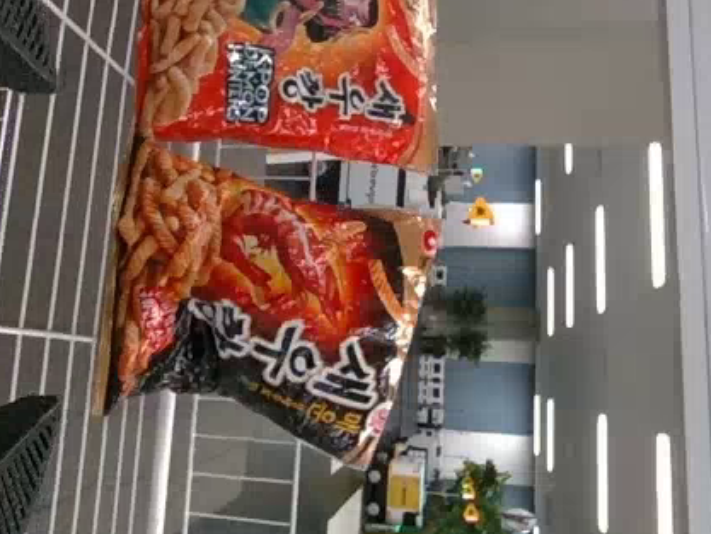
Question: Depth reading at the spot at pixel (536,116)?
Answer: 1.97 meters.

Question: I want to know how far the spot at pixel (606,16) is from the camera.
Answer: 1.50 meters.

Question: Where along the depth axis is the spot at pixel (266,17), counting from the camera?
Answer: 0.46 meters.

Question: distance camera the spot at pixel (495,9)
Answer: 1.55 meters.

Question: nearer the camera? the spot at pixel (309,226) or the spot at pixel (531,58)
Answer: The spot at pixel (309,226).

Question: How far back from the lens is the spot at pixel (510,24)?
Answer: 1.54 meters.

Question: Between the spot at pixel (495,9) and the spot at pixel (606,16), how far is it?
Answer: 0.24 meters.

